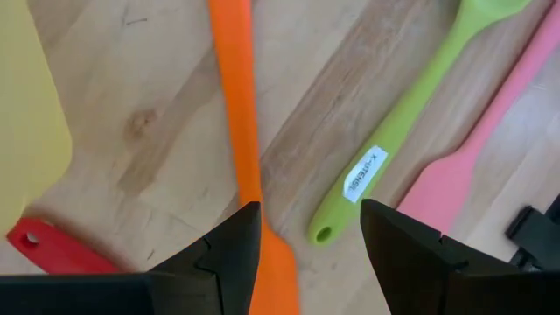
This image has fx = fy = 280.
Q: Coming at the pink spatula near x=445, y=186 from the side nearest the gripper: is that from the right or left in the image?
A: Left.
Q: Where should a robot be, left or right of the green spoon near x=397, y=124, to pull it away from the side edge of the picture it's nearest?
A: Left.
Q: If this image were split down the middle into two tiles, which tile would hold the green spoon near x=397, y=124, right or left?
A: Right.
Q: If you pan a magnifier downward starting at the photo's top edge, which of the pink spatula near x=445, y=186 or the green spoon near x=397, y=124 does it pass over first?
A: The green spoon.
